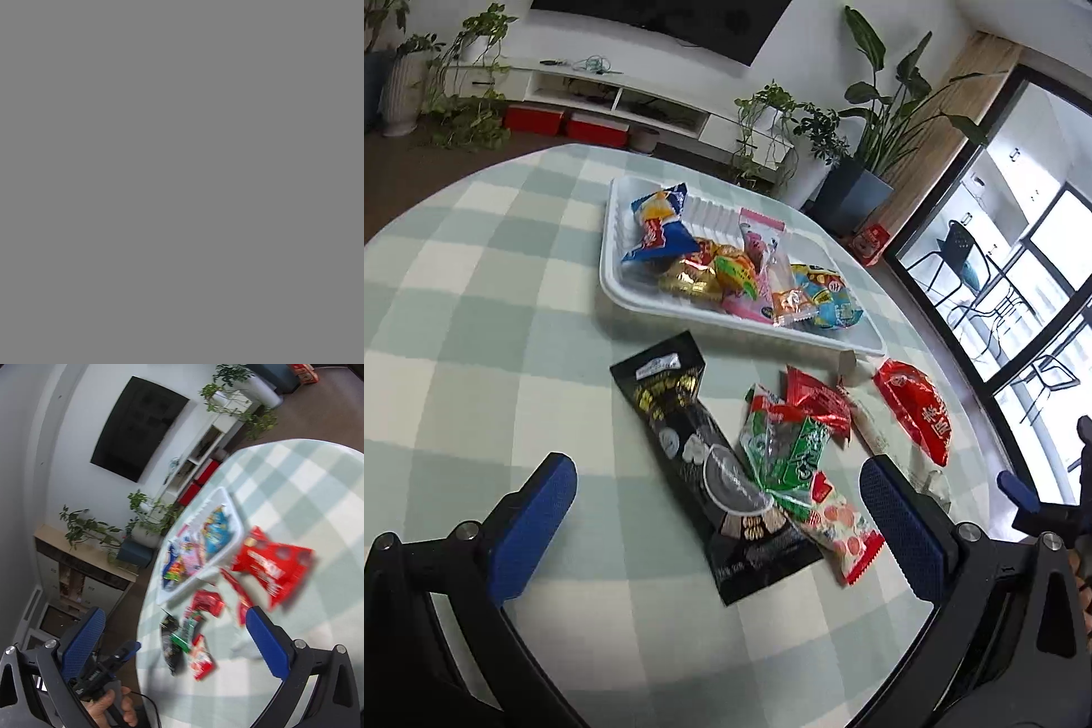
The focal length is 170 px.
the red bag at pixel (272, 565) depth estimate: 0.15m.
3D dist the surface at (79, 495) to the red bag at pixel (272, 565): 2.85m.
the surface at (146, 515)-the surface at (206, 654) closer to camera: The surface at (206, 654).
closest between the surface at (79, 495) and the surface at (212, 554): The surface at (212, 554).
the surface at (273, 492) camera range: 0.25m.
